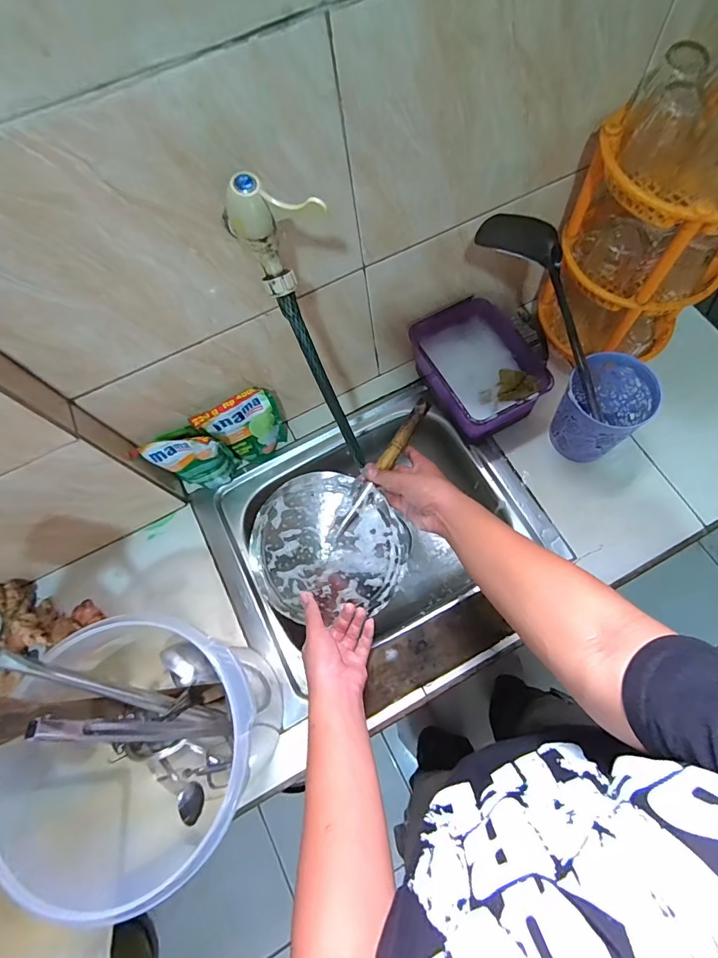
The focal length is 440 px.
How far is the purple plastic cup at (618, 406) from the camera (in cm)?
67.8
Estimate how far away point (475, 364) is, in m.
0.688
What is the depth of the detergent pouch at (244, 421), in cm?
70.2
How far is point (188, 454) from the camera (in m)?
0.659
